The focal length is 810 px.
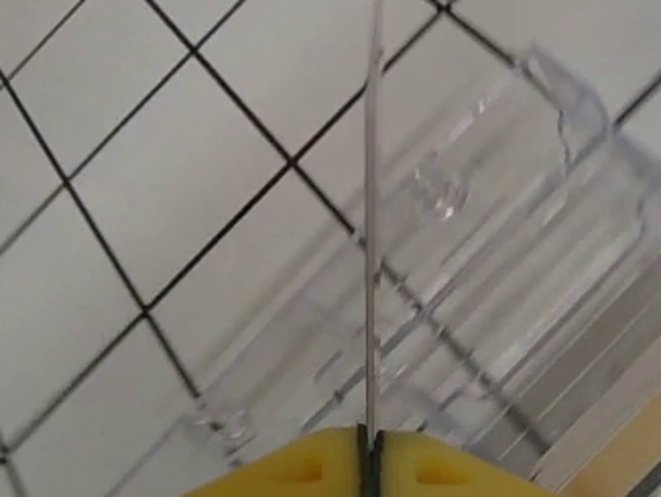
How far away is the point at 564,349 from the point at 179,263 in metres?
0.18

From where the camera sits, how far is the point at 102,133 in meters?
0.44

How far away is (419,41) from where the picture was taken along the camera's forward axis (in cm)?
36.1

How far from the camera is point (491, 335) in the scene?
1.011ft

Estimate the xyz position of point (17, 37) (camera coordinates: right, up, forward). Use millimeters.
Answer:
(-195, 131, 498)

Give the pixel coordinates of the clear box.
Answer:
(527,278)

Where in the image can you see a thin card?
[371,282]

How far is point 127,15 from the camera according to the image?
0.46m

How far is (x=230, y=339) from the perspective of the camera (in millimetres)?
361

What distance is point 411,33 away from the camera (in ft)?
1.20

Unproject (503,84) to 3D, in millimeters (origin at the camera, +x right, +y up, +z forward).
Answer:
(74, 70, 336)

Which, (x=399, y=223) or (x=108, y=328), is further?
(x=108, y=328)

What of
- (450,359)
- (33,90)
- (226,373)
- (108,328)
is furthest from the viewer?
(33,90)

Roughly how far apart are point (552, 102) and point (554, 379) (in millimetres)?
111

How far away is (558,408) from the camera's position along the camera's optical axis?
28.9 centimetres

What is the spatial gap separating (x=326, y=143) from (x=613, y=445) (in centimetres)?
19.2

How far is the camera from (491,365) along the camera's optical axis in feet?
1.00

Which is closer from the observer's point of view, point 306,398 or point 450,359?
point 450,359

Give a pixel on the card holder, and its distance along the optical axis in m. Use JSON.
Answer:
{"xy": [609, 278], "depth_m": 0.294}

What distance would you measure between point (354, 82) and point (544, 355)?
15.4 cm
